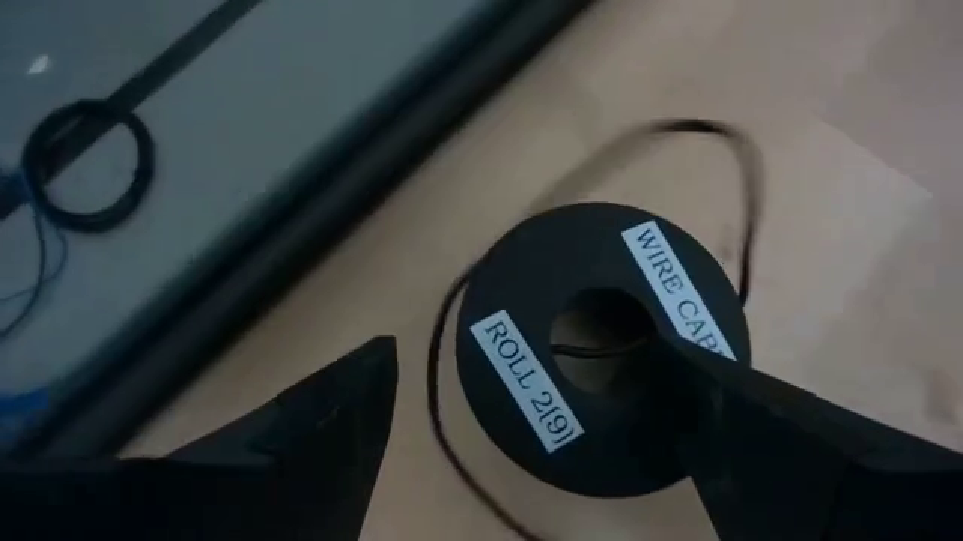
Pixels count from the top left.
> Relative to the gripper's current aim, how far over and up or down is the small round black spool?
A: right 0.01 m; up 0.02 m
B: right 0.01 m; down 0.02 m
A
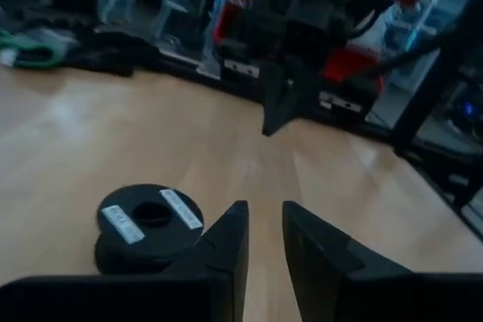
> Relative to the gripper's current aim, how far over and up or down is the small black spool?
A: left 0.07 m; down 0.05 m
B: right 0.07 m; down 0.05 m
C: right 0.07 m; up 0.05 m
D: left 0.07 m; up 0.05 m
A
